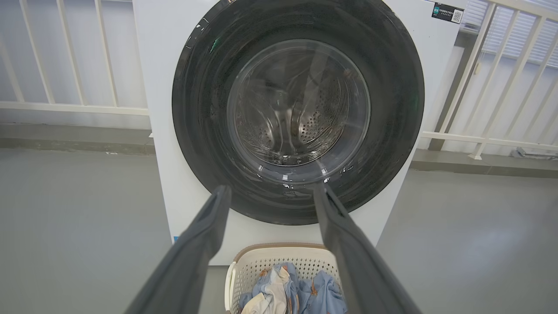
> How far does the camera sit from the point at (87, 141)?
The depth is 43.4 in.
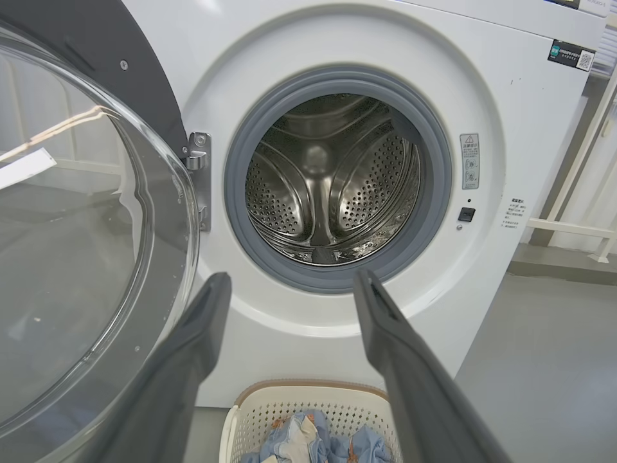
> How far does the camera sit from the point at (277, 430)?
The depth is 20.2 in.
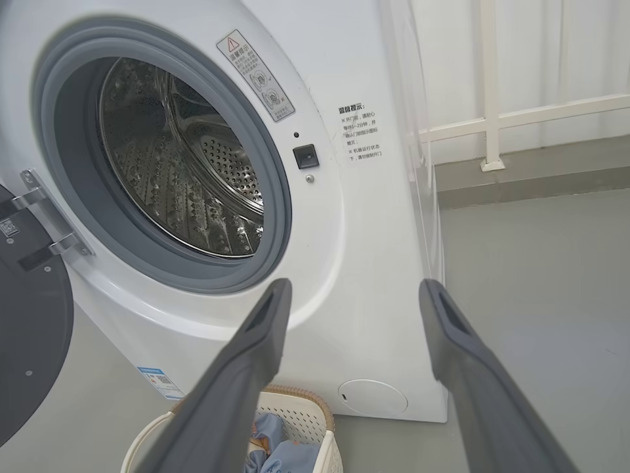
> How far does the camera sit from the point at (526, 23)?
The depth is 31.7 in.
